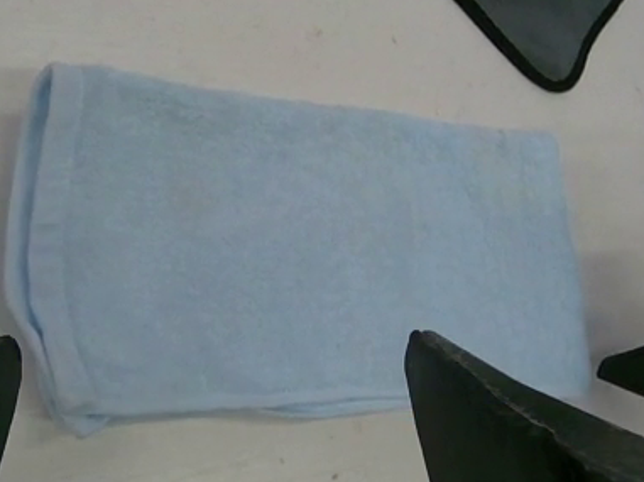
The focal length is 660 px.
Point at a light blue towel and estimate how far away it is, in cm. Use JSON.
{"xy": [223, 252], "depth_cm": 33.6}
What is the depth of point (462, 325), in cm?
40.3
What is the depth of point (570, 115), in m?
0.498
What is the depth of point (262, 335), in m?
0.339
